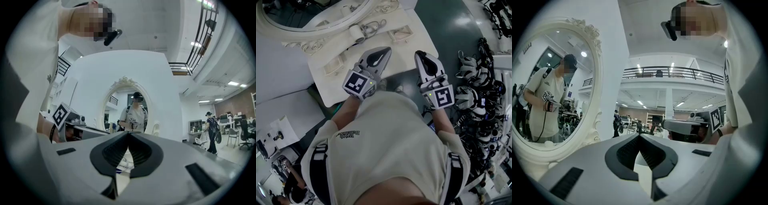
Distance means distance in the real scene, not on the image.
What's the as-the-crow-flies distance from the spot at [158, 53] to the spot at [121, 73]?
60.4 centimeters.
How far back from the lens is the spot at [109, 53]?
99.9 centimeters.
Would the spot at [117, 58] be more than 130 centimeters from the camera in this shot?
No.
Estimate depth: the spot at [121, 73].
68.1 centimeters.
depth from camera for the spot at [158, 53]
65.1 centimeters.
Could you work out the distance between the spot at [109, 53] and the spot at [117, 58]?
40.8 centimeters.
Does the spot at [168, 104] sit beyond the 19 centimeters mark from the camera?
Yes.
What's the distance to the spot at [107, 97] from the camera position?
63.8 centimeters.
